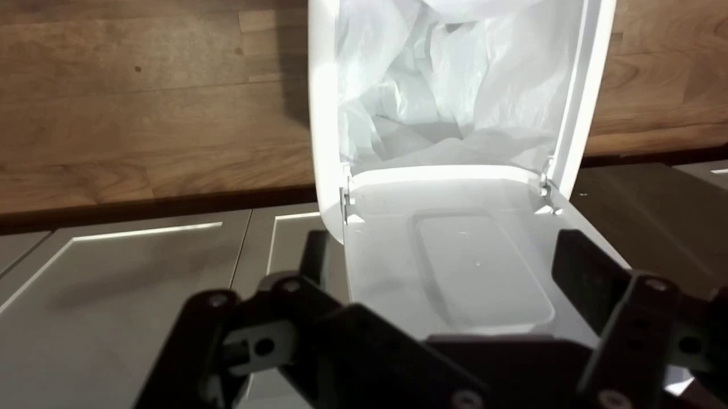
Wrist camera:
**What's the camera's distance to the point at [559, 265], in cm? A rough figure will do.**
16 cm

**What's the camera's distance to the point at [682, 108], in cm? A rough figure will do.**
114 cm

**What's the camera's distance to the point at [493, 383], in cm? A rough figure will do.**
8 cm

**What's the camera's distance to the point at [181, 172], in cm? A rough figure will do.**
104 cm

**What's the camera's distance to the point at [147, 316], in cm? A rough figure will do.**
64 cm

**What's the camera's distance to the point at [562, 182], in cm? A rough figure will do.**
50 cm

